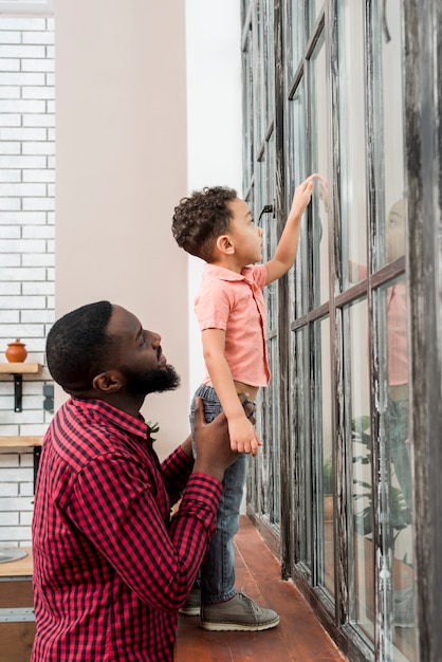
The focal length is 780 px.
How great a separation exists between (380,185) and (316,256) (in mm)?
565

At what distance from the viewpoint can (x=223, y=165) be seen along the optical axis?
11.6ft

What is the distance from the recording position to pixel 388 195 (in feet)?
4.09

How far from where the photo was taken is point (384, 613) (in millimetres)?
1245

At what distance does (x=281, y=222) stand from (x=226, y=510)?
0.86 metres

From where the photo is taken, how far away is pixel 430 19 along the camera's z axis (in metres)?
0.85

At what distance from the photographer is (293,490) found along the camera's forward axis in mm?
2102

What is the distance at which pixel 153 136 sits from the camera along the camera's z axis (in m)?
3.70

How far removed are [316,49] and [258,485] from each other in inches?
65.2

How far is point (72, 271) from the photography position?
359 centimetres

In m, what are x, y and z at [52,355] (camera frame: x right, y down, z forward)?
(-0.29, 0.04, 1.35)

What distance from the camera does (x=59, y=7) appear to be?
365 cm

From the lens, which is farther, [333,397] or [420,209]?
[333,397]

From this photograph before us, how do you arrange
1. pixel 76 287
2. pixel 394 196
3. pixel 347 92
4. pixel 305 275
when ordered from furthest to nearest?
pixel 76 287 → pixel 305 275 → pixel 347 92 → pixel 394 196

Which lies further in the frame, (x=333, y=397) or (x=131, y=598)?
(x=333, y=397)

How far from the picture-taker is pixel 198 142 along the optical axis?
362 cm

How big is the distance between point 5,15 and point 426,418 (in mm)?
4784

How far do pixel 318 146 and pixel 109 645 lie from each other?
1.19m

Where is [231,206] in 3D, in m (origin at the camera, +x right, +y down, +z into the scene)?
(0.02, -0.29, 1.82)

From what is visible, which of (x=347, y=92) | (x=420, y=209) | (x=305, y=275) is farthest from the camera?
(x=305, y=275)

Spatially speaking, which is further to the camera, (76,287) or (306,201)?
(76,287)

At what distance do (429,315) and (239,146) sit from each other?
9.29ft

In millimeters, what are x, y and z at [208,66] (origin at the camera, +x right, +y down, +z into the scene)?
(-58, -1274, 3738)
